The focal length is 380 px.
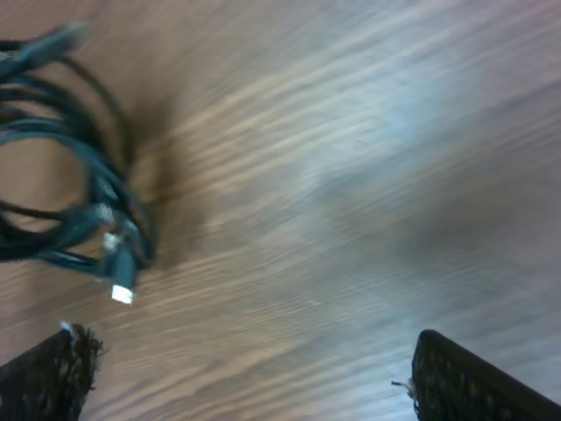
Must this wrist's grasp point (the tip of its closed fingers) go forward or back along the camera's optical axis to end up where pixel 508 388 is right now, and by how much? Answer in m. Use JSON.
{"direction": "back", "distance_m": 0.028}

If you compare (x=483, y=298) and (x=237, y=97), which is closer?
(x=483, y=298)

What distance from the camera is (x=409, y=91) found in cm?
20.7

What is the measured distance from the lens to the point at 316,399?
25.7 cm

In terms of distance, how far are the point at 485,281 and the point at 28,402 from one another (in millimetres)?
215

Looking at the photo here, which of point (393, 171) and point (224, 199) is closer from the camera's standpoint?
point (393, 171)

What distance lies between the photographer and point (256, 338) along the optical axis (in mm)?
263

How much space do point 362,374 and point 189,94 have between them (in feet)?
0.70

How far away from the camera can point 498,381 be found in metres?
0.07

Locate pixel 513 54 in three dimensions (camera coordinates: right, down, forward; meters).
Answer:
(0.113, -0.076, 0.190)

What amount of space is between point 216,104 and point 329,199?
9.4 centimetres

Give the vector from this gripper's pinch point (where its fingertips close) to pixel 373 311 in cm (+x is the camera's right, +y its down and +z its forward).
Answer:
(6.2, 2.7, 13.9)

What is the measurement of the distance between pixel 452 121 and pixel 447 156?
1.8 centimetres

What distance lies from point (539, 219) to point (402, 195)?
0.07m

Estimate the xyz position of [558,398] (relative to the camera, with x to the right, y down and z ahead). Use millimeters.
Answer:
(149, 101, 211)

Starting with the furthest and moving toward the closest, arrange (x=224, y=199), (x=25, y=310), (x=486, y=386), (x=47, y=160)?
(x=25, y=310) > (x=47, y=160) > (x=224, y=199) > (x=486, y=386)

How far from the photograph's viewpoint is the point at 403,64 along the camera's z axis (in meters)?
0.20

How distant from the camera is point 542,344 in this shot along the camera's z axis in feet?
0.68

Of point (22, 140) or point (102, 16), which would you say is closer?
point (102, 16)

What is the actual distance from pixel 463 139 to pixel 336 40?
88mm

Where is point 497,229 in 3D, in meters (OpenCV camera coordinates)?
(0.114, 0.010, 0.205)

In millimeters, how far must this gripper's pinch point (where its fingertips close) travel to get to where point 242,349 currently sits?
186

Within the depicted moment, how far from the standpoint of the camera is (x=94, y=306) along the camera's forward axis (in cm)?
30.6

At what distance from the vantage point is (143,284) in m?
0.28

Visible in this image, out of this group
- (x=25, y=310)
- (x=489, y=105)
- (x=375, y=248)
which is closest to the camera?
(x=489, y=105)

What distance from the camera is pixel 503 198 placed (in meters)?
0.20

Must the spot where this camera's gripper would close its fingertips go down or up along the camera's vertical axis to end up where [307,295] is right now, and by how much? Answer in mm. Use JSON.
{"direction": "down", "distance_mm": 20}
